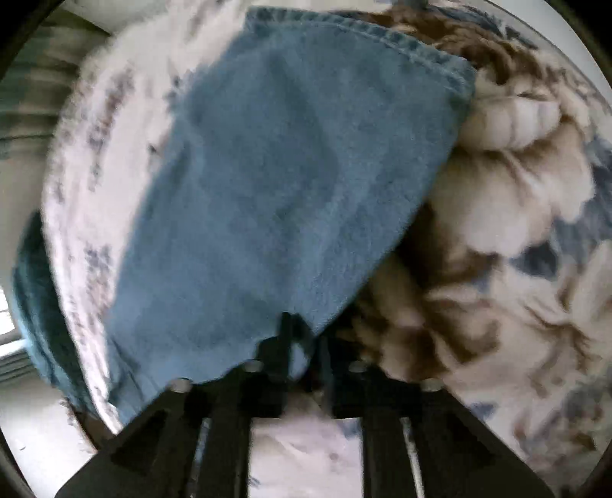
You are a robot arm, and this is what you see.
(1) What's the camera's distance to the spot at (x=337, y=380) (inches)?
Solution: Around 3.0 inches.
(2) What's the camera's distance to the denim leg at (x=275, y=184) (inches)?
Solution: Around 4.3 inches.
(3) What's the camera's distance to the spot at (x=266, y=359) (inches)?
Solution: Around 3.4 inches.
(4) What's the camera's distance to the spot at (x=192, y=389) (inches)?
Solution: Around 2.4 inches.
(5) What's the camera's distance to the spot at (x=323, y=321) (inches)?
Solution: Around 4.2 inches.
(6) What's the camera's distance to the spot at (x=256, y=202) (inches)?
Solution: Around 4.4 inches.
